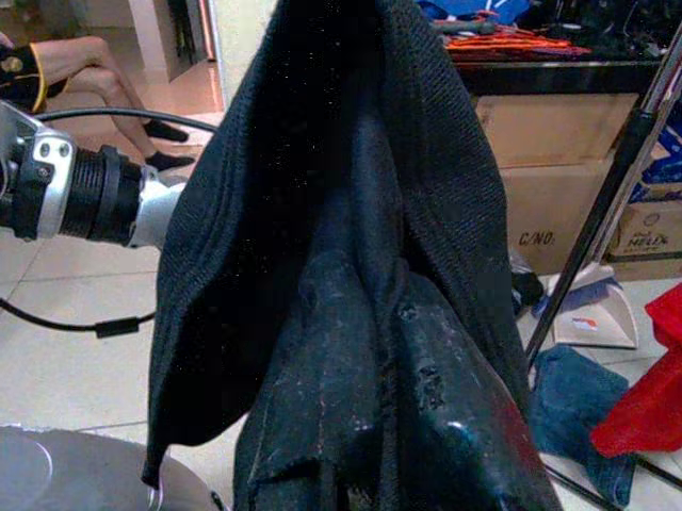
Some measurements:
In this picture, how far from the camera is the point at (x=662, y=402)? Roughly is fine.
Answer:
Approximately 66cm
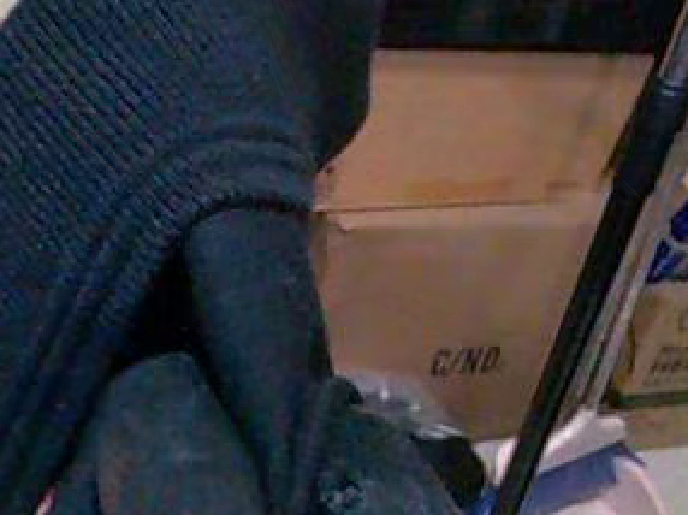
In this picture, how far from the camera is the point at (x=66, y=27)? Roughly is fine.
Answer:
Approximately 10cm
